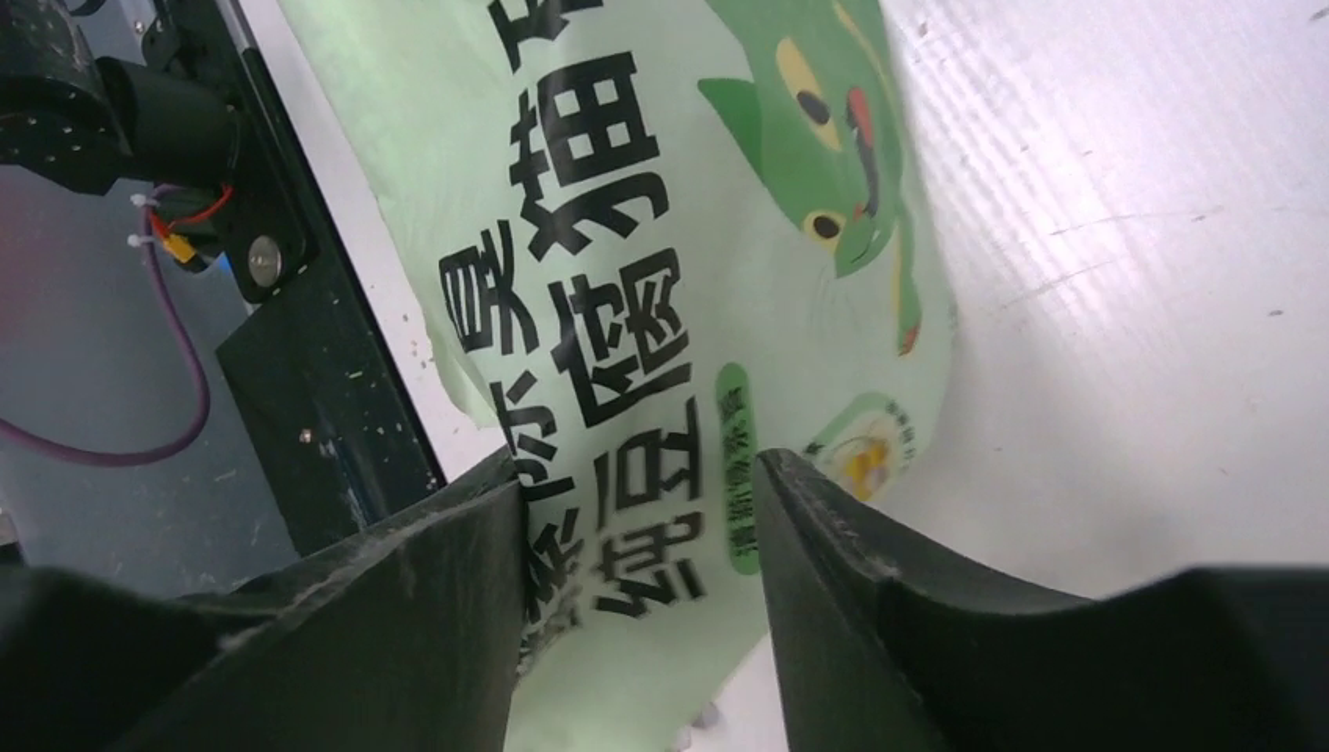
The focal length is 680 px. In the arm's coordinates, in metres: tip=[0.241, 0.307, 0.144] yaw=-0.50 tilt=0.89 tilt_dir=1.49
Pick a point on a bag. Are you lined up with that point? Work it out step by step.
Bag: at (638, 157)
Going straight down, the gripper lands at: (648, 455)
Gap right in the picture ≈ 0.013 m
Gap up in the picture ≈ 0.057 m
Picture right, in the arm's axes = (cos(yaw), sin(yaw)) = (cos(-0.50), sin(-0.50)) = (0.878, -0.479)
Picture up, in the arm's axes = (-sin(yaw), cos(yaw)) = (0.479, 0.878)
Move = gap right · picture right + gap up · picture up = 0.013 · (0.878, -0.479) + 0.057 · (0.479, 0.878) = (0.039, 0.044) m
New position = tip + move = (0.241, 0.307) + (0.039, 0.044) = (0.280, 0.351) m
Length of the move = √(0.039² + 0.044²) = 0.059 m
Lined up (within 0.02 m)? 0.059 ≥ 0.02, so no
